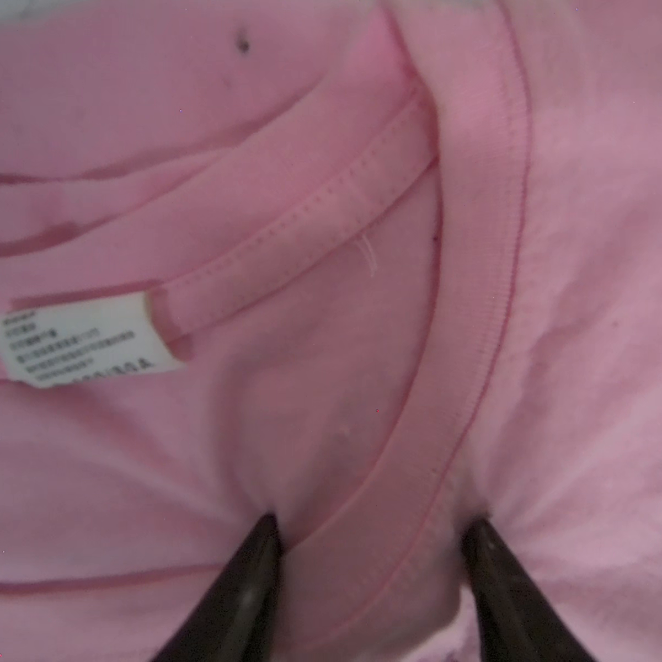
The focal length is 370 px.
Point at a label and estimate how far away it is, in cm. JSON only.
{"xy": [83, 345], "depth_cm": 7.9}
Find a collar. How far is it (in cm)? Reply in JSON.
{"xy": [483, 287], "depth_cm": 8.0}
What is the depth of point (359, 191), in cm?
8.0
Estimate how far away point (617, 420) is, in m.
0.089
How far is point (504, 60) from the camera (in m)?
0.071
